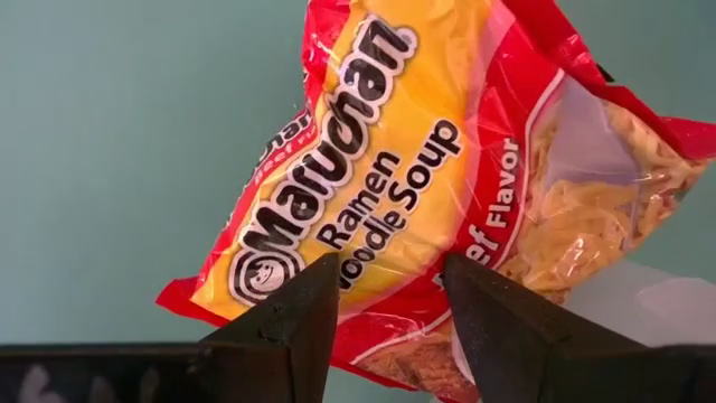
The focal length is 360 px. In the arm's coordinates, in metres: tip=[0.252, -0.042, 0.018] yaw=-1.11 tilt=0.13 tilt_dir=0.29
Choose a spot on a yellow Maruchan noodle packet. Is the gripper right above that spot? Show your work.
Yellow Maruchan noodle packet: pixel (465, 147)
Going straight down, the gripper lands at: (394, 268)
Gap right in the picture ≈ 0.017 m
Gap up in the picture ≈ 0.037 m
Picture right, in the arm's axes = (cos(yaw), sin(yaw)) = (cos(-1.11), sin(-1.11)) = (0.445, -0.896)
Picture up, in the arm's axes = (-sin(yaw), cos(yaw)) = (0.896, 0.445)
Move = gap right · picture right + gap up · picture up = 0.017 · (0.445, -0.896) + 0.037 · (0.896, 0.445) = (0.041, 0.001) m
Goal = tip + move = (0.252, -0.042) + (0.041, 0.001) = (0.293, -0.041) m
Length of the move = √(0.041² + 0.001²) = 0.041 m
Lined up (within 0.02 m)? 0.041 ≥ 0.02, so no
